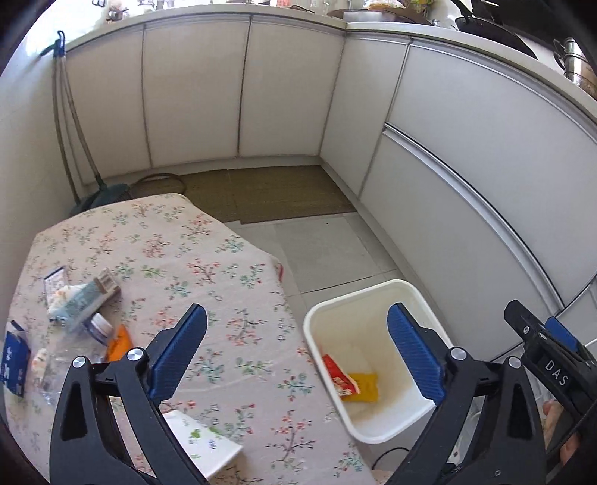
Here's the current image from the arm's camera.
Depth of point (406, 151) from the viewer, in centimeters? It's 60.1 cm away.
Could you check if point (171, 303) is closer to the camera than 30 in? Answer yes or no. yes
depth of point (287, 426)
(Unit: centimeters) Around 20.9 cm.
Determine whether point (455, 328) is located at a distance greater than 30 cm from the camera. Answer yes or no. yes
